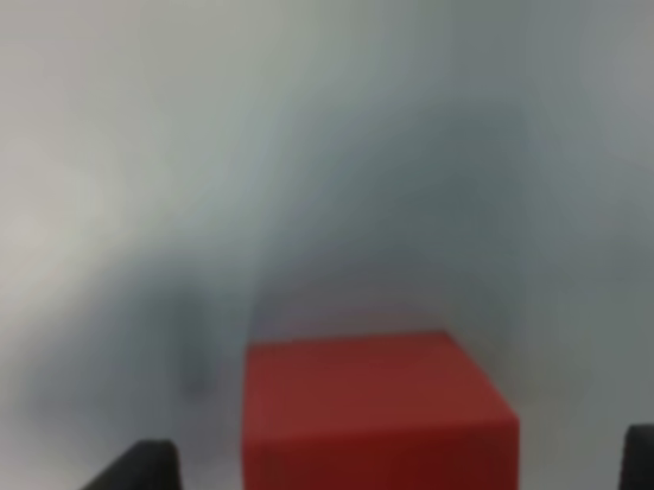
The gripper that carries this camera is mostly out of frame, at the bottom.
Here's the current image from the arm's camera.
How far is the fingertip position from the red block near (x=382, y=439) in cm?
2.8 cm
